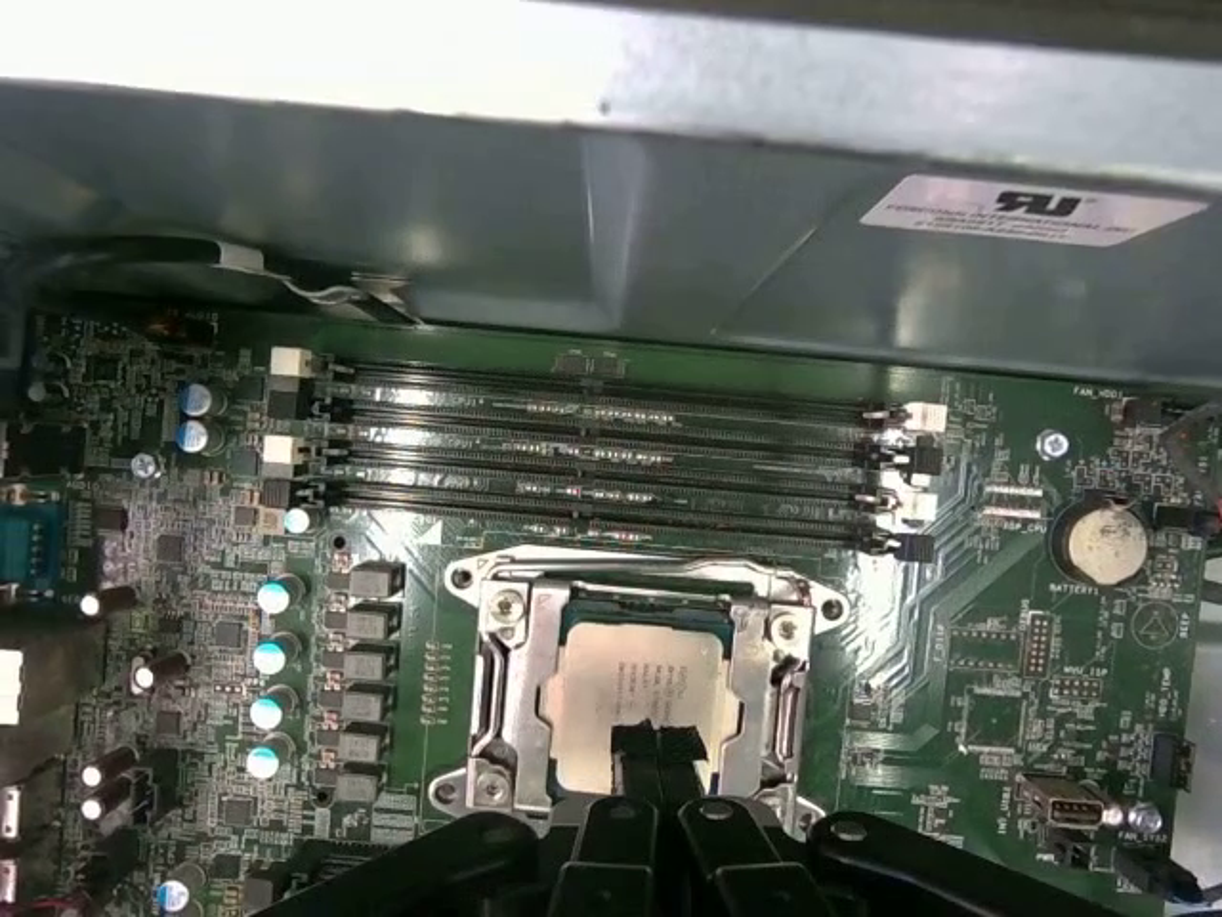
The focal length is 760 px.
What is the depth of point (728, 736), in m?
0.19
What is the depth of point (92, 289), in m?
0.17
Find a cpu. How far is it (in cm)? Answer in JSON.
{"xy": [634, 681], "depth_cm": 18.8}
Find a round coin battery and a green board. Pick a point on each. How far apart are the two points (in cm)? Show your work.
Round coin battery: at (1093, 545), depth ~ 18.9 cm
Green board: at (155, 575), depth ~ 19.4 cm
Difference across the image ~ 24.0 cm
Depth difference = 19.4 - 18.9 = 0.5 cm
Straight-line distance = sqrt(difference across the image**2 + depth difference**2) = sqrt(24.0**2 + 0.5**2) = 24.0 cm
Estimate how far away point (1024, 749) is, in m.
0.20
